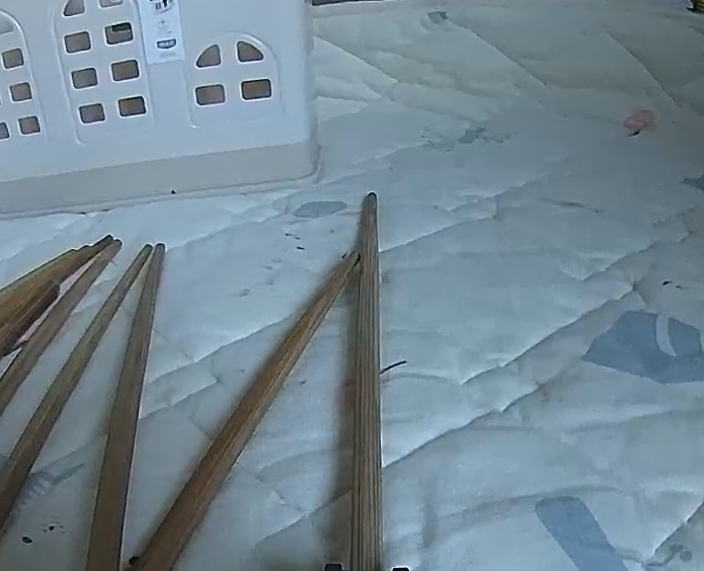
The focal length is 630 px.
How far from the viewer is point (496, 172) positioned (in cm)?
32.2

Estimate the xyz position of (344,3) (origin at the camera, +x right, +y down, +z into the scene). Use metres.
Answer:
(-0.005, -0.194, 0.394)

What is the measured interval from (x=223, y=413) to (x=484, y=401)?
0.248 ft

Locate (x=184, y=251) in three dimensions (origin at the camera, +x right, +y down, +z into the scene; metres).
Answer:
(-0.071, -0.016, 0.261)

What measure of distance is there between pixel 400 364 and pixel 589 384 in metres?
0.058

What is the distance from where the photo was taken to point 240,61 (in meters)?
0.283

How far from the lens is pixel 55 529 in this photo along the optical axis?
0.455 ft

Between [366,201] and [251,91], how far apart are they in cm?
7.9

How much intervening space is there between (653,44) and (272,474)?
38.2 cm

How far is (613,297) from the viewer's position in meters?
0.217

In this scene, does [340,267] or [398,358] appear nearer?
[398,358]

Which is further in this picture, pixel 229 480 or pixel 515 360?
pixel 515 360

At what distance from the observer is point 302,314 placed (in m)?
0.212

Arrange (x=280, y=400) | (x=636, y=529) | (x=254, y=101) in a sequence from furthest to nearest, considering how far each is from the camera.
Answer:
1. (x=254, y=101)
2. (x=280, y=400)
3. (x=636, y=529)

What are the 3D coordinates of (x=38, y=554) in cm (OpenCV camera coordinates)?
(-8.0, 6.4, 13.2)

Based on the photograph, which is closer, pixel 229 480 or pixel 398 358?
pixel 229 480

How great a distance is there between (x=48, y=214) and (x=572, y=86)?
1.108ft

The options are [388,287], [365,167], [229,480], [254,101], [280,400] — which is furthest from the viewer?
[365,167]

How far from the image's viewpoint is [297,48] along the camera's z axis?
28.4 centimetres

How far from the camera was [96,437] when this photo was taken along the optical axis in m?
0.168

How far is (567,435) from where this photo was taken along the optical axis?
15.9 cm

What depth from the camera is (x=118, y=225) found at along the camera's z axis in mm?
292
